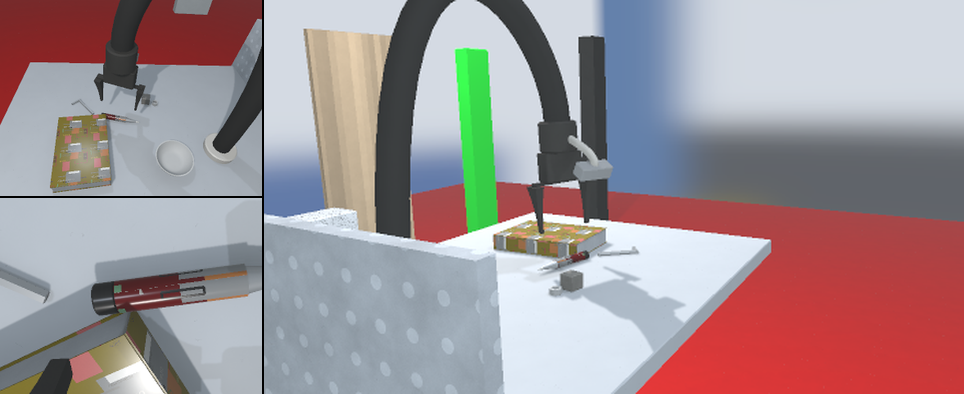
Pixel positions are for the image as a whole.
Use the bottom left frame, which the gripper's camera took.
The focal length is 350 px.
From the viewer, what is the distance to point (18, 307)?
206 millimetres

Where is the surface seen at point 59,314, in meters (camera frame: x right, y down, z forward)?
(-0.039, 0.011, 0.205)

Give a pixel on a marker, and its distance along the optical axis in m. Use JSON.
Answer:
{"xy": [191, 287], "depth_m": 0.170}

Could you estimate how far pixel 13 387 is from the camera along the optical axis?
19.0cm

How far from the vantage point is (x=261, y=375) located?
0.683 ft

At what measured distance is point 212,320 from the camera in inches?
7.69

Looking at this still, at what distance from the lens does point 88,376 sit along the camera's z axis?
0.182 metres

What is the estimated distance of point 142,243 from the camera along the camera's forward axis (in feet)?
0.595

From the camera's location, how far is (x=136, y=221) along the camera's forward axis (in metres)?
0.177

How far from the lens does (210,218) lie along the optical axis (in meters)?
0.171

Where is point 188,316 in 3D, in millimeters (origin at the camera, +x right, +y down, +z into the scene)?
(33, 12, 196)
